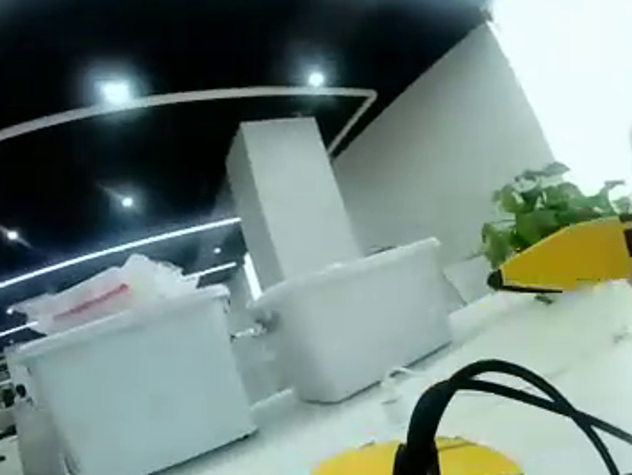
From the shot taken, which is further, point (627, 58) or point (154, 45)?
point (154, 45)

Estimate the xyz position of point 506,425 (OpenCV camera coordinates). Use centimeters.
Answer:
(18.1, 19.2, 30.9)

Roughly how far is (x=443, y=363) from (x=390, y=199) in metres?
3.387

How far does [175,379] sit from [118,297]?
0.171 m

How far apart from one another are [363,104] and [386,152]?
577 mm

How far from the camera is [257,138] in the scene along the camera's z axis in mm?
3217

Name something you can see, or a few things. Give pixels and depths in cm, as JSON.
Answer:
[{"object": "green plant", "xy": [548, 206], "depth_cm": 79.1}]

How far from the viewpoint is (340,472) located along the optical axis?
8.1cm

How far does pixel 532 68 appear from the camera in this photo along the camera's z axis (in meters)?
2.218

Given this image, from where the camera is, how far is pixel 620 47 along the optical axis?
62.19 inches

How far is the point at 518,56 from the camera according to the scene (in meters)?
2.302

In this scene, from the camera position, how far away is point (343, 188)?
186.21 inches

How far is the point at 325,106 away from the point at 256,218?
4.588 feet

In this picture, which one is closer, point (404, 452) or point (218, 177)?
point (404, 452)

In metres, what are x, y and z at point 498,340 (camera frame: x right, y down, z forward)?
(0.347, 0.201, 0.646)

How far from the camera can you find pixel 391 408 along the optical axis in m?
0.449

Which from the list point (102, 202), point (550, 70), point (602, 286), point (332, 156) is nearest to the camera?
point (602, 286)

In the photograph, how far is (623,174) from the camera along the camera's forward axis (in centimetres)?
176.3
